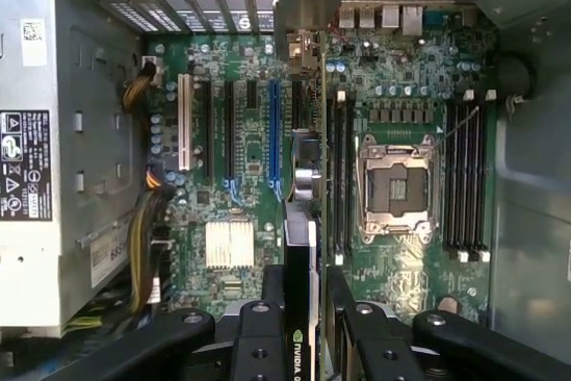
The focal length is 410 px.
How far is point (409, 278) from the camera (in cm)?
38.8
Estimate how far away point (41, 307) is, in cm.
24.3
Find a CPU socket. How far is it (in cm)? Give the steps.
Position in the image: (396, 173)
Edges: (397, 145), (397, 233)
Apparent size = 233 - 145 = 88 px
Real size ≈ 8.3 cm
Depth = focal length · real size / apparent size = 410 · 8.3 / 88 = 38.7 cm
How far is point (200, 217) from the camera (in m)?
0.383
